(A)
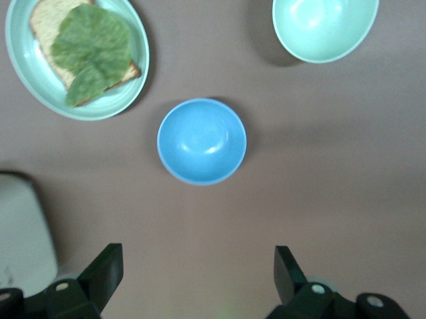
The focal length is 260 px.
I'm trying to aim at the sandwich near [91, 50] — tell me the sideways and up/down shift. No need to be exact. 16 centimetres to the left, 20 centimetres up
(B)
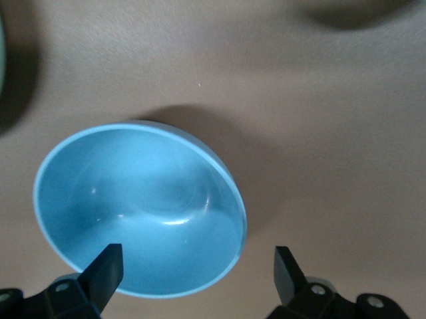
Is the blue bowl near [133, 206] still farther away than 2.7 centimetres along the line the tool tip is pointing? yep
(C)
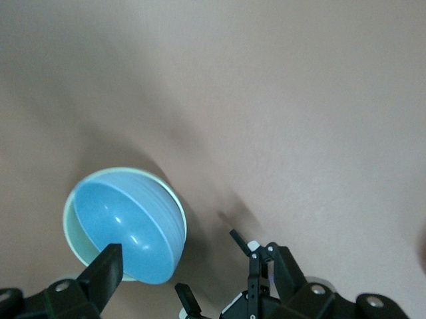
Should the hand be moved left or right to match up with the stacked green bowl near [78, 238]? left
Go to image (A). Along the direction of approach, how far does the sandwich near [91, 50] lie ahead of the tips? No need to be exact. 22 centimetres
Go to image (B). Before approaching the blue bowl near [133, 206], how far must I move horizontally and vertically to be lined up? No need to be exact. 6 centimetres to the left, 2 centimetres up
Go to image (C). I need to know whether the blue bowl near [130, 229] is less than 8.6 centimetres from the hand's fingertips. nope
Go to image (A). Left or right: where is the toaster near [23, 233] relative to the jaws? left
